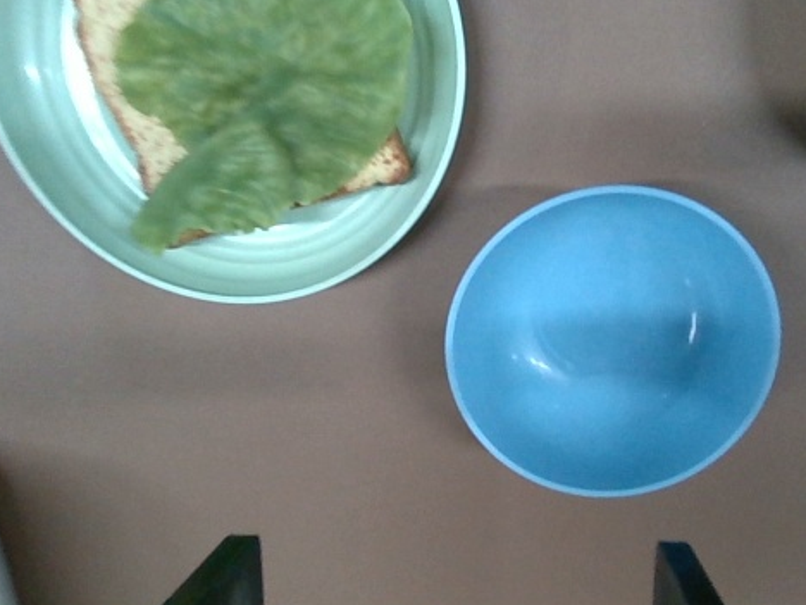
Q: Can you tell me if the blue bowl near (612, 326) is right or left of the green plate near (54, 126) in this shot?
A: right
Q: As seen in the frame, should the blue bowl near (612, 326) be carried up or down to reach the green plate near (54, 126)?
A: up
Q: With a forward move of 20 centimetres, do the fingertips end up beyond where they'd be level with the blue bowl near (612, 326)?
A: yes
